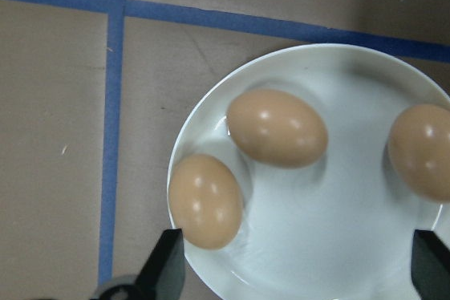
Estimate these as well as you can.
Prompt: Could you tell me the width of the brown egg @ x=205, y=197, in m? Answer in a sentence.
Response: Side to side, the width of the brown egg @ x=205, y=197 is about 0.040 metres.

